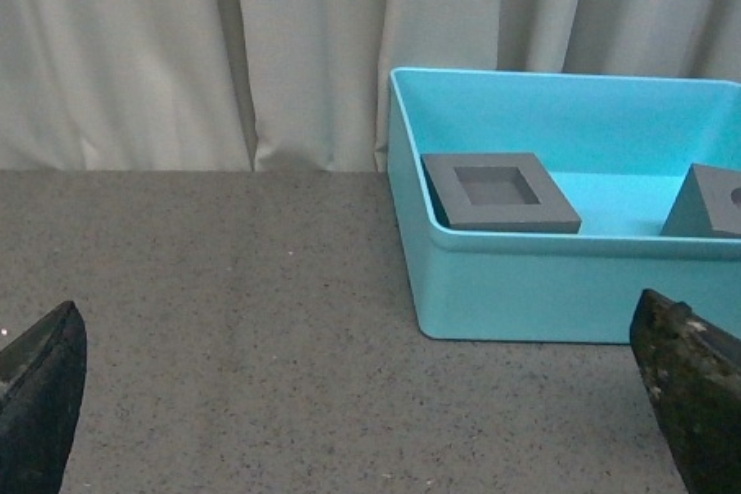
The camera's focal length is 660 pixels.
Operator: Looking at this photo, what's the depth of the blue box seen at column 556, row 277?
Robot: Estimated at 0.406m.
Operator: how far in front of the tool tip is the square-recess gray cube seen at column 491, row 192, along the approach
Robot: Close to 0.332m.
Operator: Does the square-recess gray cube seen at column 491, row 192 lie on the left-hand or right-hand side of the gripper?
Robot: That's right.
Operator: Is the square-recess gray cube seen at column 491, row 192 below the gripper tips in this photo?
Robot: No.
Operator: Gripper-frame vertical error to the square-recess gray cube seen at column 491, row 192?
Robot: The gripper should go 0.166m down.
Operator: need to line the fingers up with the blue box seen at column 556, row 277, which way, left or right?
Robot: Hmm, right.
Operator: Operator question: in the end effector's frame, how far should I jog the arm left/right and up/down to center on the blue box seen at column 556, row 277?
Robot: You'd move 0.158m right and 0.179m down.
